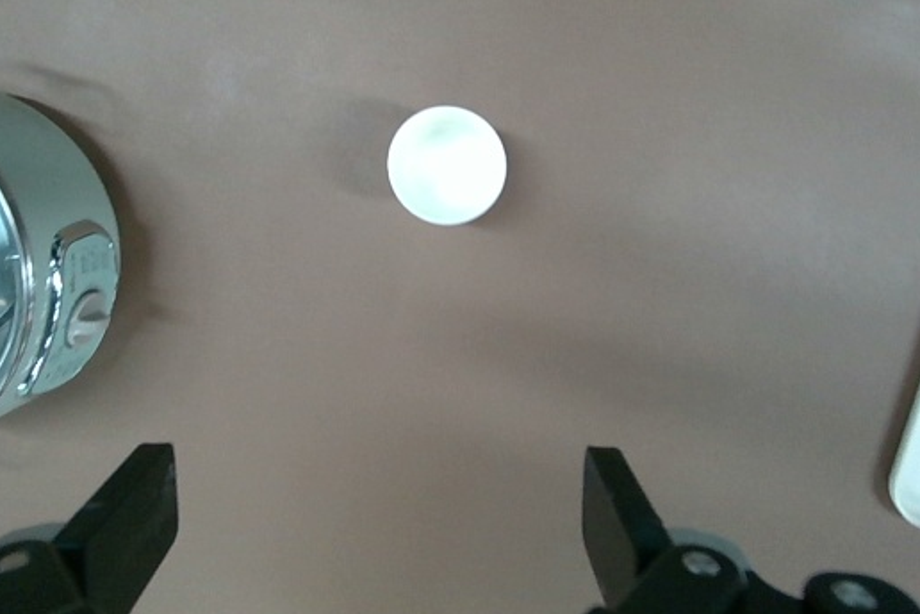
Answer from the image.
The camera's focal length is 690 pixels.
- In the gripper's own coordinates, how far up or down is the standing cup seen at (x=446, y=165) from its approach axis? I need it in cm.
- 7.4 cm up relative to the gripper axis.
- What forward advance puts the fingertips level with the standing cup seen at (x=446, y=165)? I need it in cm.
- 31.0 cm or so.
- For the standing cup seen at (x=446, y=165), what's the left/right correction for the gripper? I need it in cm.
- Close to 2.6 cm to the right.
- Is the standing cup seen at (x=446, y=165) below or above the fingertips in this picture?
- In the picture, the standing cup seen at (x=446, y=165) is above the fingertips.
